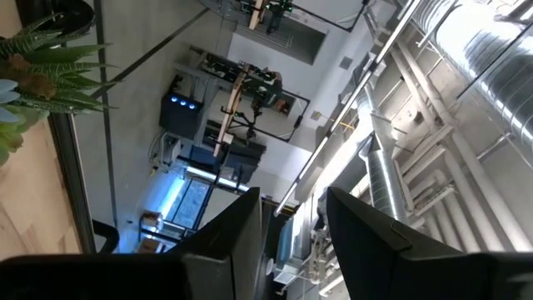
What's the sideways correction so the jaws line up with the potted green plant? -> 19.9 cm left, roughly.
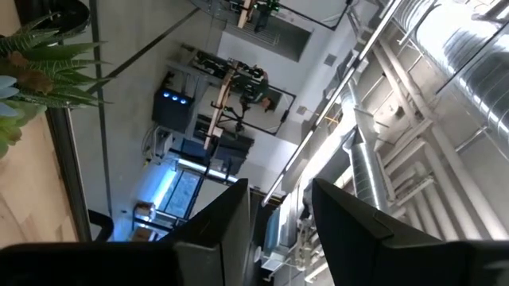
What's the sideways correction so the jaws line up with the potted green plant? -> 20.1 cm left, roughly.
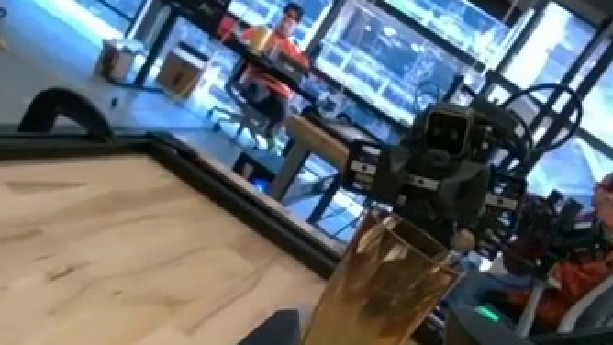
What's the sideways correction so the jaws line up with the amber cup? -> 4.8 cm right, roughly.
